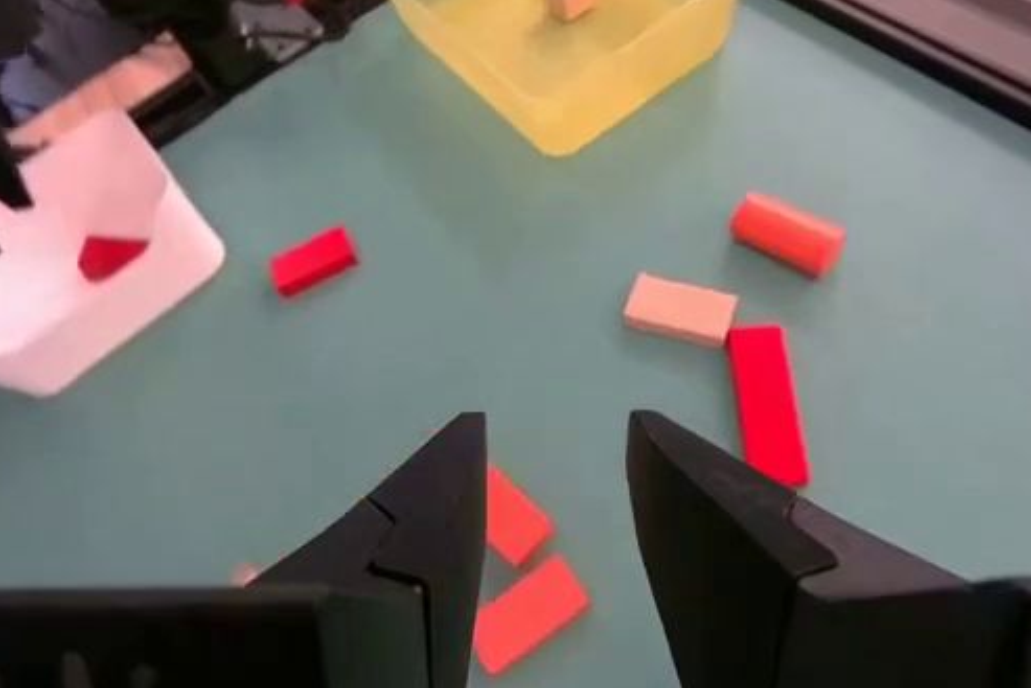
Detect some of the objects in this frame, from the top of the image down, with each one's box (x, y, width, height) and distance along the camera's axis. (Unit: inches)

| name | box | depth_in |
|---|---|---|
| orange cylinder block | [730, 192, 115, 86] | 16.0 |
| red rectangular block | [270, 226, 88, 71] | 19.2 |
| red rectangular block | [77, 236, 71, 46] | 21.1 |
| light peach block | [623, 272, 115, 75] | 15.8 |
| red rectangular block | [726, 326, 83, 161] | 14.9 |
| orange rectangular block | [487, 464, 65, 103] | 14.5 |
| orange rectangular block | [475, 556, 115, 119] | 13.6 |

